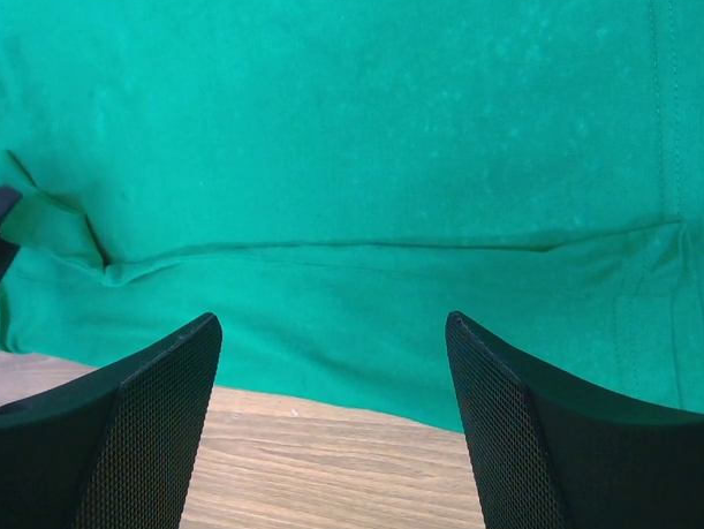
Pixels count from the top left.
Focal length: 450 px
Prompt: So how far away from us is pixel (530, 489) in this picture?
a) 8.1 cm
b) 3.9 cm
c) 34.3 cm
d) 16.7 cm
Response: a

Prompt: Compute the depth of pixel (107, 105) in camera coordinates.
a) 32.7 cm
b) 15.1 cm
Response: a

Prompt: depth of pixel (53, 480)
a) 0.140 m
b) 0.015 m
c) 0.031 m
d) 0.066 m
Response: d

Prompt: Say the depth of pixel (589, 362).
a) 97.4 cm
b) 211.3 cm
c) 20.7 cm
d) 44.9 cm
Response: c

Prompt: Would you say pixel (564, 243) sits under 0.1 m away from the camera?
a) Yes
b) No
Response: b

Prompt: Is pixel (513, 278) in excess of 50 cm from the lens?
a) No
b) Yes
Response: a

